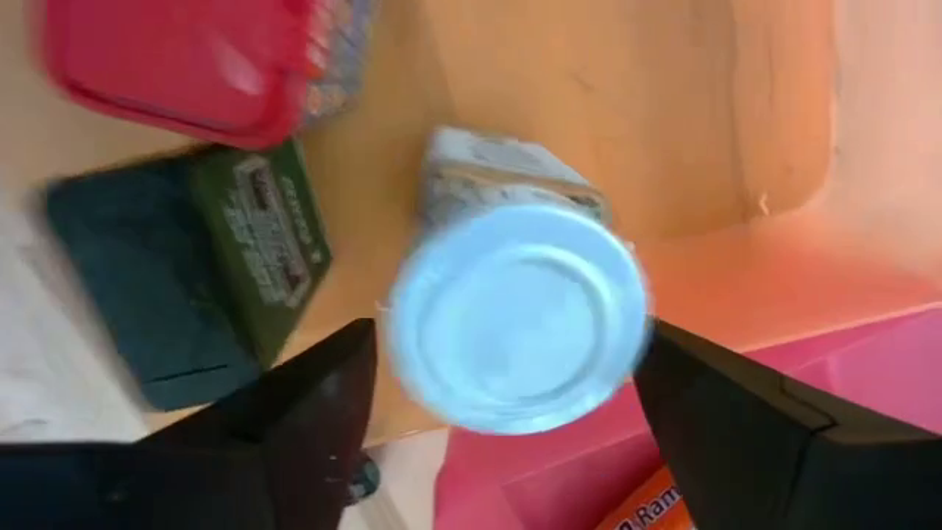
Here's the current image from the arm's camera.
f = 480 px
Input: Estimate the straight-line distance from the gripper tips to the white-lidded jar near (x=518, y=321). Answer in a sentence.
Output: Distance from the claw tips to the white-lidded jar near (x=518, y=321) is estimated at 1.0 inches.
